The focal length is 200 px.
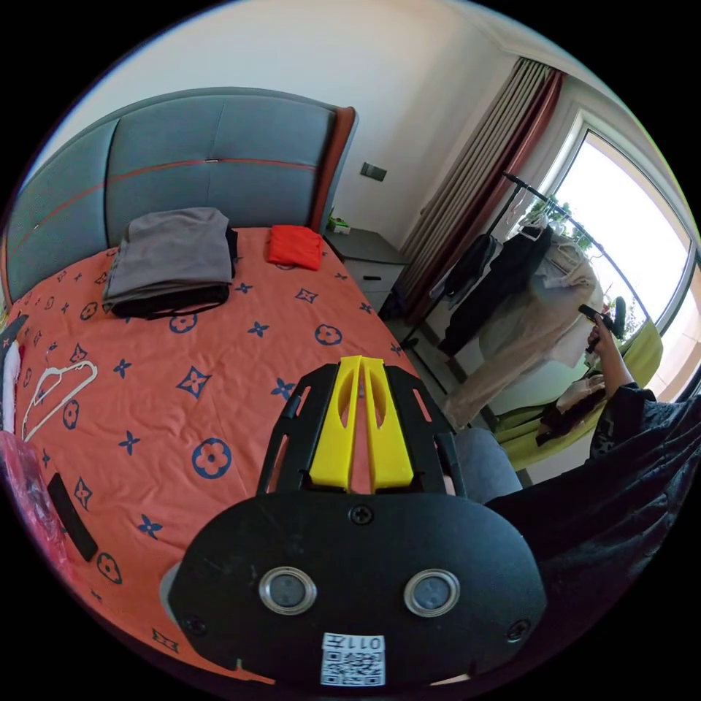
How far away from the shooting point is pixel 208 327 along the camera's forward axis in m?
0.487

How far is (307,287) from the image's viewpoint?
2.387ft

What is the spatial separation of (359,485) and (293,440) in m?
0.403

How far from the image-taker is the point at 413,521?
0.044 metres

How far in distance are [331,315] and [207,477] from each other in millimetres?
581

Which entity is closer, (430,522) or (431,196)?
(430,522)

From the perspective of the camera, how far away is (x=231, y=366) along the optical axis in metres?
0.453

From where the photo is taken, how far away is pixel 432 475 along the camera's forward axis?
0.197ft

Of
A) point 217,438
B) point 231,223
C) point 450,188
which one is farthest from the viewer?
point 450,188

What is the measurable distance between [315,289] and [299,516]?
76.2cm

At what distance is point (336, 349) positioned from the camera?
0.603 meters

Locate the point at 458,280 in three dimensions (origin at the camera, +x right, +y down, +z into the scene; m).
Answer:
(0.676, -0.497, 1.175)

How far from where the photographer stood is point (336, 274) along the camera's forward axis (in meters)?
0.847

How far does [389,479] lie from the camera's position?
61 mm

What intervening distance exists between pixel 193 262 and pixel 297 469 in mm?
656

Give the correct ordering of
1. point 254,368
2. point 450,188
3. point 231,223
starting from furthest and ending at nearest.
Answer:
point 450,188, point 231,223, point 254,368

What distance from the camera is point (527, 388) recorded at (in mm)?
1339

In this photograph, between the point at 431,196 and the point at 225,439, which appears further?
the point at 431,196

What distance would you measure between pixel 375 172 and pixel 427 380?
1685 millimetres

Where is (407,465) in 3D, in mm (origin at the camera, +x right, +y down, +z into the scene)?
(18, 38, 65)

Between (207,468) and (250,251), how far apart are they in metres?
0.808

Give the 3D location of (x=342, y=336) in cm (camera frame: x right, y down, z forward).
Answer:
(-4.0, -6.2, 64.1)

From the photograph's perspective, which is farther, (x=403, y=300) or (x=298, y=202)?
(x=403, y=300)
